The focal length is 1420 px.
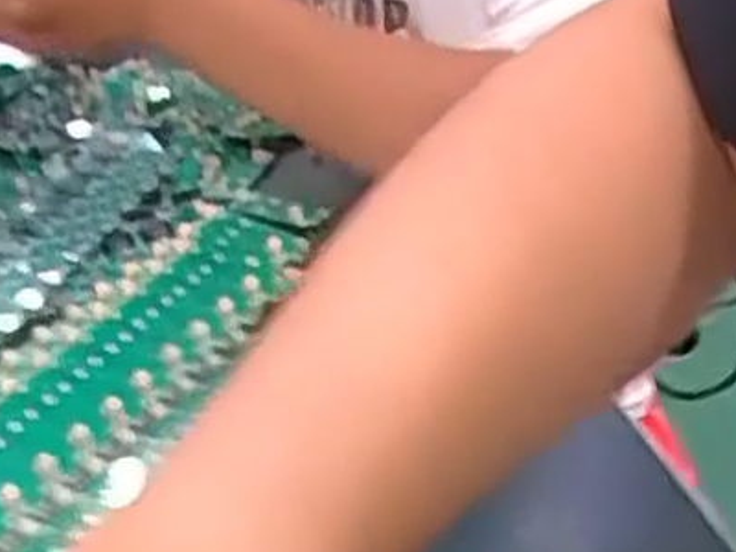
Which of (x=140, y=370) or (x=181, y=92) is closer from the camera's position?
(x=140, y=370)

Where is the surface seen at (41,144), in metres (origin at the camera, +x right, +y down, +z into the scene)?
(-0.158, -0.064, 0.683)

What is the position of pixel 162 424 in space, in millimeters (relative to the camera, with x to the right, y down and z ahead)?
(-74, 53, 507)

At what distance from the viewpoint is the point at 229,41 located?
61.9cm

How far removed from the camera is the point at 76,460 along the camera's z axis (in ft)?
1.579

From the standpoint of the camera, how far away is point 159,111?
2.330 ft

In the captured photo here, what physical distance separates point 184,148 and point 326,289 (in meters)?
0.361

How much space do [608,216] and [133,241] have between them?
30.2cm

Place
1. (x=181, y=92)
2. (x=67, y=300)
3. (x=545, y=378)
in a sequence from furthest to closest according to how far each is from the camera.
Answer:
(x=181, y=92) → (x=67, y=300) → (x=545, y=378)

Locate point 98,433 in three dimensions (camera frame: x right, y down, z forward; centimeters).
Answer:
(-9.4, 5.5, 49.2)

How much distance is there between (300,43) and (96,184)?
0.112 m

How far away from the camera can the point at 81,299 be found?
56.3 centimetres

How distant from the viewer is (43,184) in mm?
649

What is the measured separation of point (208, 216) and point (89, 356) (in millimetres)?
114

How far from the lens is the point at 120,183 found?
642 mm

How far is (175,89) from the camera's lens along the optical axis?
725 mm

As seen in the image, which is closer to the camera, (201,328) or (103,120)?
(201,328)

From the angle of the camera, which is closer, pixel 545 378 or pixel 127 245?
pixel 545 378

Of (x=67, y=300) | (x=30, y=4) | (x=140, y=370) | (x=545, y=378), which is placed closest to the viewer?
(x=545, y=378)

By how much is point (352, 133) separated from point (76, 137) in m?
0.134

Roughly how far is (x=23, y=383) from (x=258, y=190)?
19.8 cm

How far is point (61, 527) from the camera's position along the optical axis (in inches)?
18.08

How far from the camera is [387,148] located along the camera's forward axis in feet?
2.209
